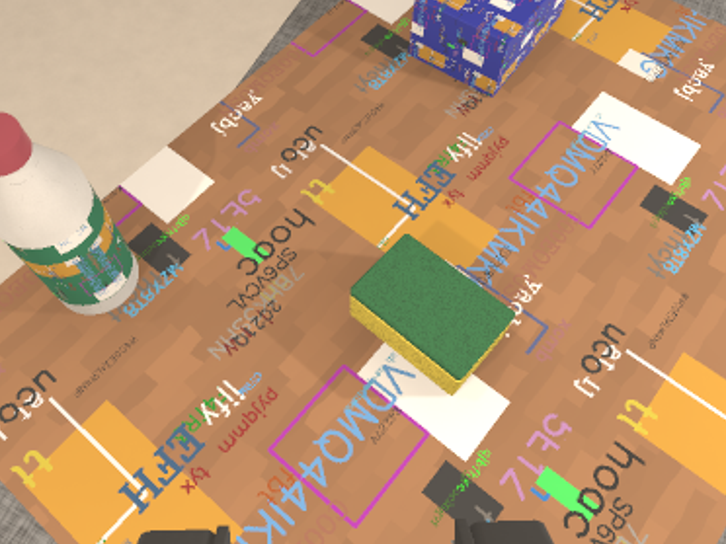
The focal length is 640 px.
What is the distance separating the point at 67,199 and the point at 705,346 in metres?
0.399

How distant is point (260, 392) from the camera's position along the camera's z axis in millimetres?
399

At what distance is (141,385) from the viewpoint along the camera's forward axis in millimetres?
399

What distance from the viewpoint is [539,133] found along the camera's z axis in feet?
1.640

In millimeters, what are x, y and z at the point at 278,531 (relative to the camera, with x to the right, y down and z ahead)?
(-49, 149, 361)

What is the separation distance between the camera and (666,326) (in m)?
0.427

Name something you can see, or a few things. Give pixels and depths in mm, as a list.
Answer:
- sponge (430, 312): 387 mm
- bottle (47, 215): 328 mm
- box (490, 6): 483 mm

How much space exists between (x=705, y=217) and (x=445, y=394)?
0.771ft

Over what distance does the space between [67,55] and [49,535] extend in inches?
67.14

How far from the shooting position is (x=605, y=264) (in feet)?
1.468

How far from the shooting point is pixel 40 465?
0.374 metres

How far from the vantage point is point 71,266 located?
1.196 feet

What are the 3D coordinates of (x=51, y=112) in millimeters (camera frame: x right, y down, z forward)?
(-820, -421, 1653)

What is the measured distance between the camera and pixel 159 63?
174.0 cm

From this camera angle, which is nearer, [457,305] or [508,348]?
[457,305]

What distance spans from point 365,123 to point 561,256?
0.179 meters
